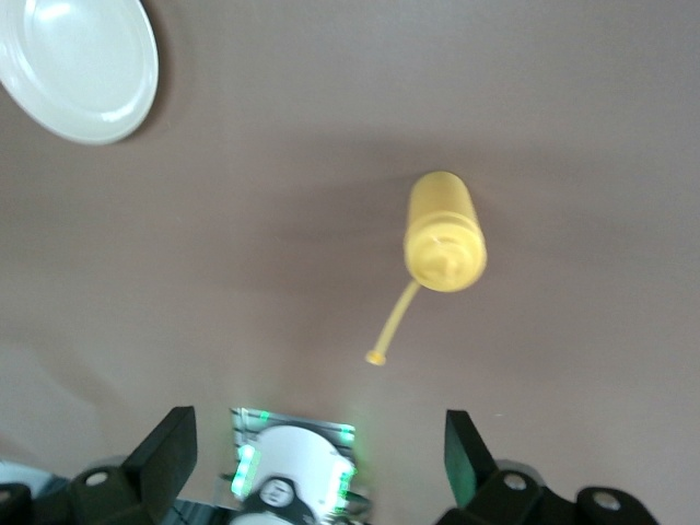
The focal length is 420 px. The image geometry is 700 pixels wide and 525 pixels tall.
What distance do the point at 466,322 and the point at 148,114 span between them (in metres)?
0.464

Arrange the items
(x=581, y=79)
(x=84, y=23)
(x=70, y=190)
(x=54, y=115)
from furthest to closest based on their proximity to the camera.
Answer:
1. (x=70, y=190)
2. (x=54, y=115)
3. (x=84, y=23)
4. (x=581, y=79)

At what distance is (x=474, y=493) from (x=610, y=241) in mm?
457

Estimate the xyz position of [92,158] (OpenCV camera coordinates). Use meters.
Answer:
(-0.325, -0.133, 0.523)

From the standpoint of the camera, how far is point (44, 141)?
20.59 inches

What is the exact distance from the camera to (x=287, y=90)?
0.455 meters

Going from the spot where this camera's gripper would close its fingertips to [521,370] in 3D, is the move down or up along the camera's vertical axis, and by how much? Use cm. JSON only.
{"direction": "down", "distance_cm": 8.4}

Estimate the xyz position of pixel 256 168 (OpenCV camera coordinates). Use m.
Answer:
(-0.114, -0.113, 0.499)

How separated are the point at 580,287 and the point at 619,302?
5.3 centimetres

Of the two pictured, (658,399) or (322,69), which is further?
(658,399)

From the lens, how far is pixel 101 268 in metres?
0.597

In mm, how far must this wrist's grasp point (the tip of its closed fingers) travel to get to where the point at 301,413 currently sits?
540

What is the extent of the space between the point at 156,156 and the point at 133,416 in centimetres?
47.1

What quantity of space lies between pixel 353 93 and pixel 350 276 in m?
0.220

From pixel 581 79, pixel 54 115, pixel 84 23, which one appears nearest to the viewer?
pixel 581 79

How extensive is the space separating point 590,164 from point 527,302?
0.581ft

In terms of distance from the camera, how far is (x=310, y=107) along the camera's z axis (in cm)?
46.0

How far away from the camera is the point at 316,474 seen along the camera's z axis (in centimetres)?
63.3

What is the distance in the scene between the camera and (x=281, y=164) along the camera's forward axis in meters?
0.493

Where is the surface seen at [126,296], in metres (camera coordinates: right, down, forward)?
(-0.330, 0.048, 0.613)

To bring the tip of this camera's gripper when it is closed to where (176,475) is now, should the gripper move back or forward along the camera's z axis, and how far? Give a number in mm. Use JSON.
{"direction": "back", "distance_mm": 30}

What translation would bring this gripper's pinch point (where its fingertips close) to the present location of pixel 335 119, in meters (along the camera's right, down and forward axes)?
(-0.008, -0.218, 0.298)

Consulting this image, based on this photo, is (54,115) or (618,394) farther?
(618,394)

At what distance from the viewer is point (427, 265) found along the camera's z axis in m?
0.335

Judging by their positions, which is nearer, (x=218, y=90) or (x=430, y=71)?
(x=430, y=71)

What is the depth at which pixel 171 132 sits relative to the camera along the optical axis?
49.4 cm

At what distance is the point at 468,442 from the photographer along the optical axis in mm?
123
